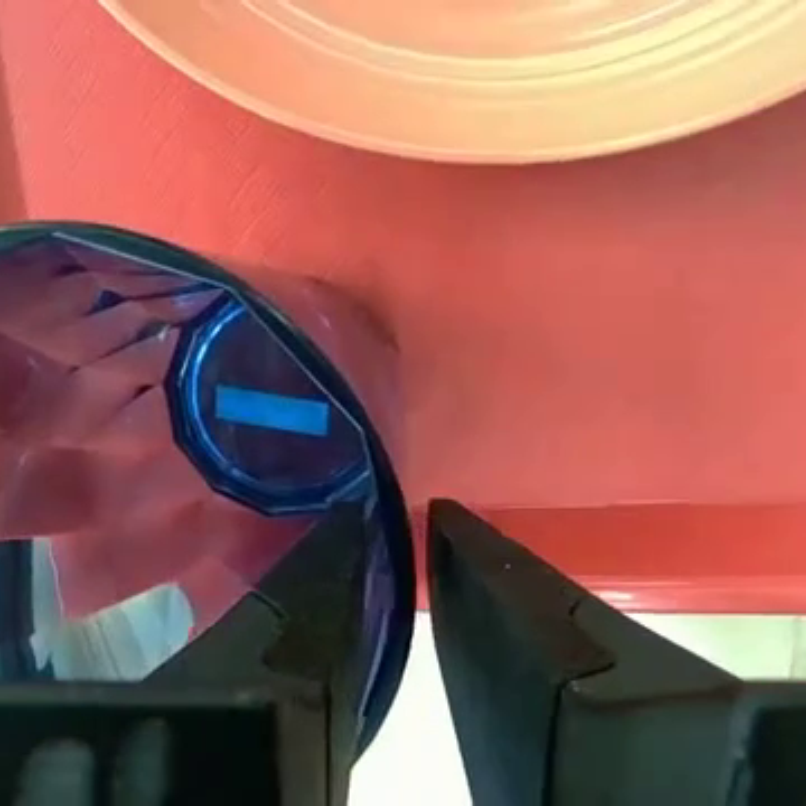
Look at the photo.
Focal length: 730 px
### How far apart sideways are the gripper tips and the red tray located at (x=717, y=316), and in what direction?
right by 8.5 centimetres

### What forward advance puts the fingertips level with the red tray located at (x=717, y=316)?
approximately 8.1 centimetres

